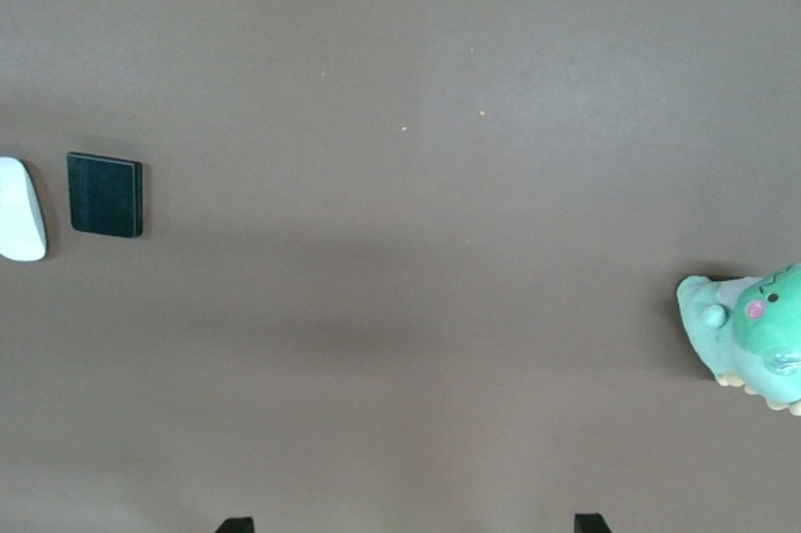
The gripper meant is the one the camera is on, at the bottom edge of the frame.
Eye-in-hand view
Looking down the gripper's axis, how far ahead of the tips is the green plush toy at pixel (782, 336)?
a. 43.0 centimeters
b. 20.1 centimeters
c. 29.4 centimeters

c

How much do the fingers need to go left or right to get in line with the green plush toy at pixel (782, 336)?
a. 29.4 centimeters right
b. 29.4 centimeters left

a

